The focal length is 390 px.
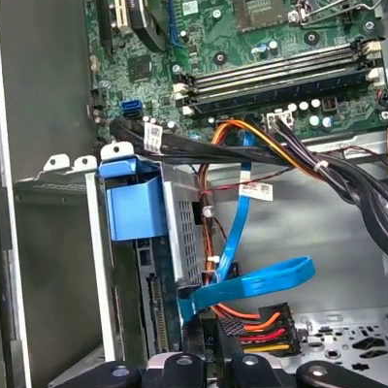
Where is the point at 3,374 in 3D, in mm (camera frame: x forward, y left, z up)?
(183, 92, -87)

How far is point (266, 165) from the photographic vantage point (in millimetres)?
282

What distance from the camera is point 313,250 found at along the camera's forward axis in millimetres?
323

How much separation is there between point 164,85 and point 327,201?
0.17 metres

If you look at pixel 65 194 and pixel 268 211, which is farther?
pixel 268 211

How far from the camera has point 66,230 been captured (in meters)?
0.28

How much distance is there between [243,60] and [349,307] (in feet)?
0.73

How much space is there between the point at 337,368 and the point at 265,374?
0.02 meters

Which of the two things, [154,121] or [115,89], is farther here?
[115,89]

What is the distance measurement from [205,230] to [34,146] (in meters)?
0.12

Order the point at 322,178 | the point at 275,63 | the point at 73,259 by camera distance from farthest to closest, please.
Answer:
the point at 275,63 > the point at 73,259 > the point at 322,178

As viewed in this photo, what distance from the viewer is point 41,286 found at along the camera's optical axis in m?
0.24

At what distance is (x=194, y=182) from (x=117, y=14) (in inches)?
7.07

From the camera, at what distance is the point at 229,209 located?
0.34 metres

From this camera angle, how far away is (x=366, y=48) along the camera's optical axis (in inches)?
11.28

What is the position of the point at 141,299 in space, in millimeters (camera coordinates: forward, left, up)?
(191, 26, -52)

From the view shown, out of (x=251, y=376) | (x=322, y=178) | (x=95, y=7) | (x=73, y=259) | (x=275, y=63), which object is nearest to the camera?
(x=251, y=376)

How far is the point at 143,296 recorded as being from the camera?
19.1cm

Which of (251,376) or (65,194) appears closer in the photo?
(251,376)

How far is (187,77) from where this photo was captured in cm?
31.9

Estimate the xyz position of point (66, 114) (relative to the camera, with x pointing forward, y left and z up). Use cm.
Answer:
(29.3, 9.8, 6.2)

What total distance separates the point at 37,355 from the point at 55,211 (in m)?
0.10

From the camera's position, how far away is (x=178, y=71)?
1.092ft
